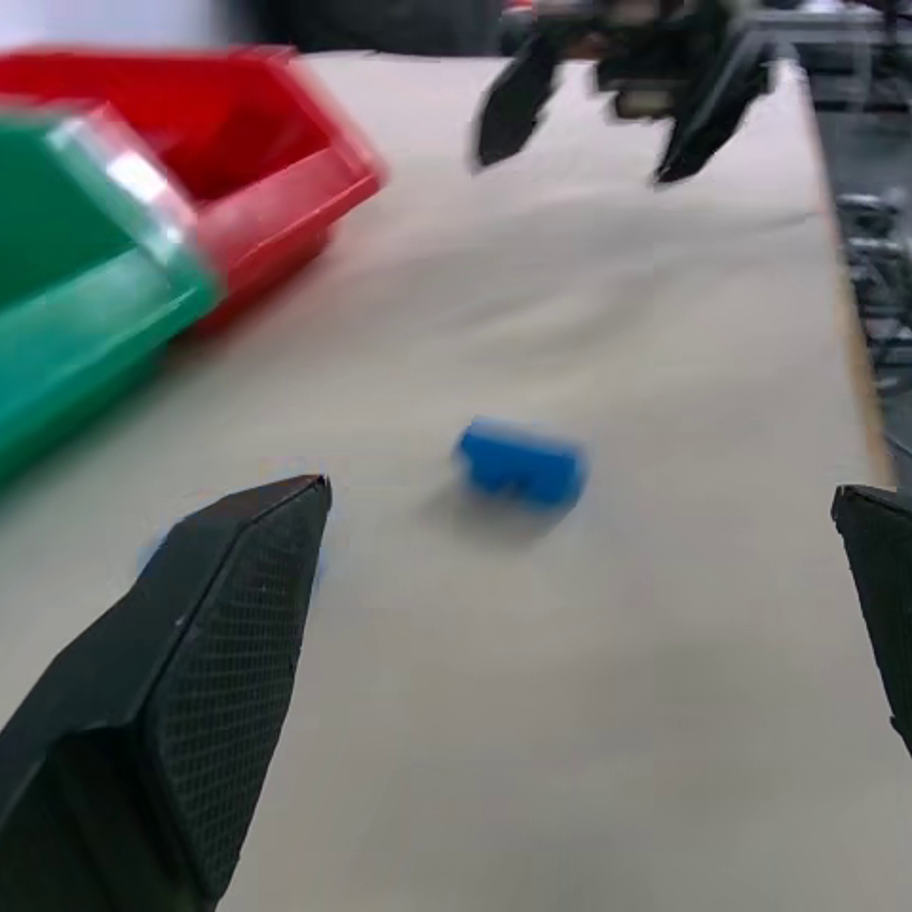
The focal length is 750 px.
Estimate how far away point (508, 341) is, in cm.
27.0
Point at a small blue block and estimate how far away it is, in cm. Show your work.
Position in the image: (538, 470)
Edges: (459, 449), (584, 481)
Size in the image = √((584 - 459)² + (481 - 449)²) = 129 px
True size ≈ 3.6 cm
Distance from the camera = focal length · true size / size in the image = 750 · 3.6 / 129 = 20.9 cm
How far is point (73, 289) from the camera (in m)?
0.211
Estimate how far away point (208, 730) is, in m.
0.064
